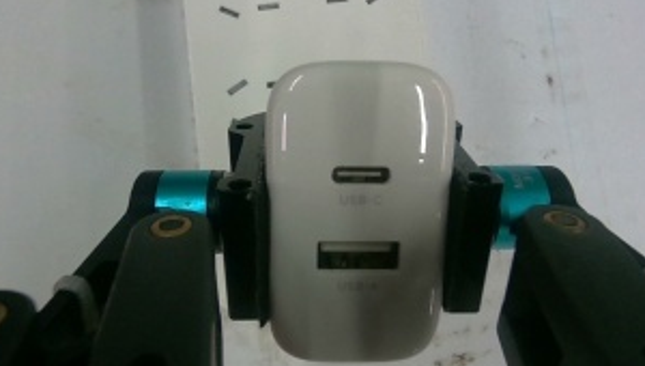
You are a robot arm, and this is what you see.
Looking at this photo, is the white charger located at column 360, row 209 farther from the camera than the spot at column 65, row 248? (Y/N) N
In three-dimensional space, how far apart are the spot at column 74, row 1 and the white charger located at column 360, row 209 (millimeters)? 174 millimeters
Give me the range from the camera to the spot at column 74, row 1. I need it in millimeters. 193 millimeters
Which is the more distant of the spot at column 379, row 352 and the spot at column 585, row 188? the spot at column 585, row 188
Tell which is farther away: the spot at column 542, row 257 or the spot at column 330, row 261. the spot at column 330, row 261
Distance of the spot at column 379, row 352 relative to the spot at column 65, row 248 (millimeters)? 143 millimeters
